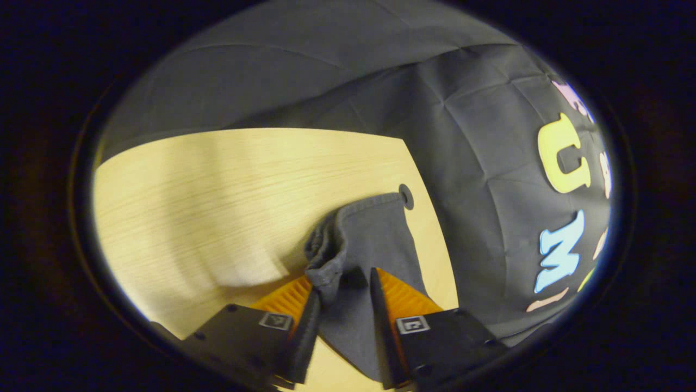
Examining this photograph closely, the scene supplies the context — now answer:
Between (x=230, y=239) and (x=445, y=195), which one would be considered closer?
(x=230, y=239)

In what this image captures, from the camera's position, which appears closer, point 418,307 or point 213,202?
point 418,307

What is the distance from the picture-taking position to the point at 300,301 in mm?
80

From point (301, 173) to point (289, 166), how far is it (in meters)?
0.014

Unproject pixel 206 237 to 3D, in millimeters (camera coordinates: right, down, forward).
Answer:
(-102, 30, 92)

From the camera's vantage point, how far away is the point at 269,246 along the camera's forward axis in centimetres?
12.4

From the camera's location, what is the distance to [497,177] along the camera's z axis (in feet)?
1.181

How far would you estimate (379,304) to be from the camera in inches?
3.22

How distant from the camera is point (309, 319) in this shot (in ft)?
0.211

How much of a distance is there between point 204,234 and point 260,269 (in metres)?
0.053

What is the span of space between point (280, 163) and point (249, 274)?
0.116 meters

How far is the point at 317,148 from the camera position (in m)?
0.195

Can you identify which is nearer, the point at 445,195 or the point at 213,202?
the point at 213,202

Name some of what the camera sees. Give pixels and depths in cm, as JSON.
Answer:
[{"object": "jeans", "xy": [361, 239], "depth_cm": 17.1}]

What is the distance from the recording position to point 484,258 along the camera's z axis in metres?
0.403

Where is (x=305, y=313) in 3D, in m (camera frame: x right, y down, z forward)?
(-0.022, 0.065, 0.069)

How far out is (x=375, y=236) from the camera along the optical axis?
0.616ft

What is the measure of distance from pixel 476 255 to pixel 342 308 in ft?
1.712
